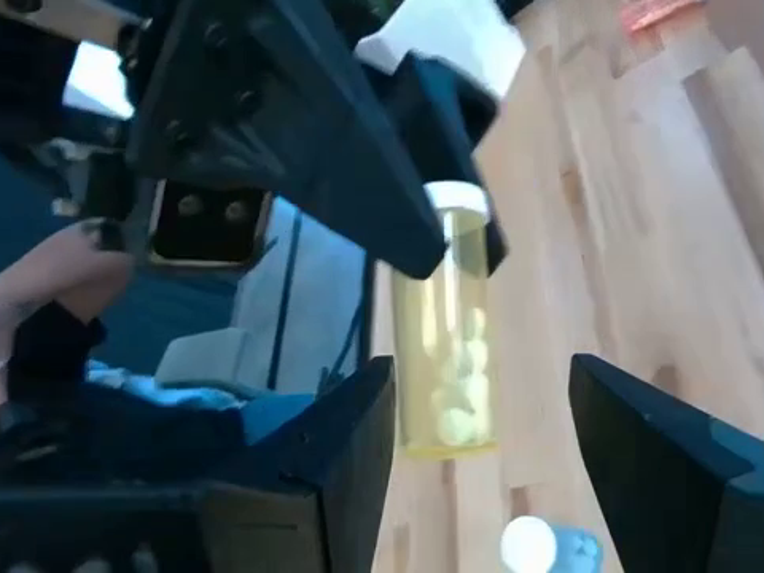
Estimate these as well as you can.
1. Which is safer from a crop that removes the top part of the photo, the yellow bottle at (440, 304) or the white cap at (529, 535)?
the white cap
2. If this picture were projected onto a screen, which side would the white cap at (529, 535) be on for the audience in front: right or left?
right
3. Scanning upward from the bottom edge of the image, which of the yellow bottle at (440, 304) or the white cap at (529, 535) do you hit last?
the yellow bottle
